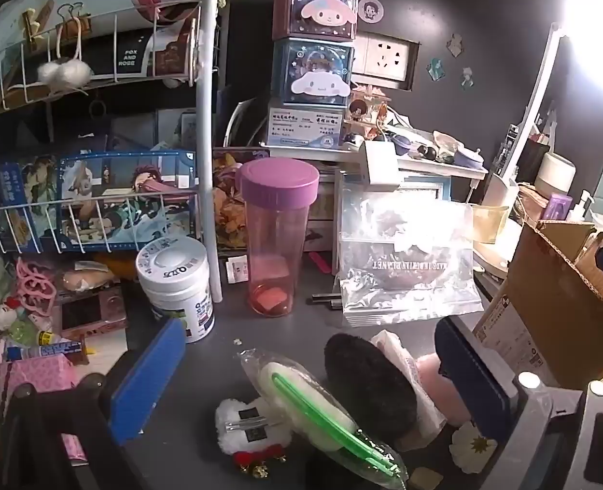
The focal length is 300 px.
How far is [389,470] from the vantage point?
157 millimetres

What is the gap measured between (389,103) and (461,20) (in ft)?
0.810

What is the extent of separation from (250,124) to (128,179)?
183mm

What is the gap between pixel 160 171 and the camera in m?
0.299

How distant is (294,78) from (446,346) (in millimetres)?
325

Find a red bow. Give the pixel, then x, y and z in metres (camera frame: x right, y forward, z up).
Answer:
(249, 430), at (-0.042, 0.201, -0.149)

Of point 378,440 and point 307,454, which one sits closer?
point 378,440

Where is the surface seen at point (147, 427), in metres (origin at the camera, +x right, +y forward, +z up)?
(-0.139, 0.204, -0.167)

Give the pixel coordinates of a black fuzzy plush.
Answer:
(370, 382)

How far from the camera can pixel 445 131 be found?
0.530 metres

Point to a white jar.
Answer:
(177, 285)

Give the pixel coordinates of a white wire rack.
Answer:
(205, 121)

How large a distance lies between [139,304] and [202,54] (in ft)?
0.935

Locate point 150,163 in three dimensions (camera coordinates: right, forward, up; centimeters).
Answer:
(-17.2, 29.5, 9.0)

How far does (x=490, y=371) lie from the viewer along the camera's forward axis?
2.73 inches

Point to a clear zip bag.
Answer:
[403,261]

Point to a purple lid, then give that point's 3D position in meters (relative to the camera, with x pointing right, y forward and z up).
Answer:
(280, 186), at (-0.017, 0.235, 0.047)

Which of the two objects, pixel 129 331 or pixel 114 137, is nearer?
pixel 129 331

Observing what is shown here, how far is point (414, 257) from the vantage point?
37.1cm

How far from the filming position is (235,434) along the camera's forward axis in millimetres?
197

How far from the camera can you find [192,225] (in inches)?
12.25

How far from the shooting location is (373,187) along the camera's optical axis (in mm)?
334

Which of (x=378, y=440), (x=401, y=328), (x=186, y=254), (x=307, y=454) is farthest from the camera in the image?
(x=401, y=328)
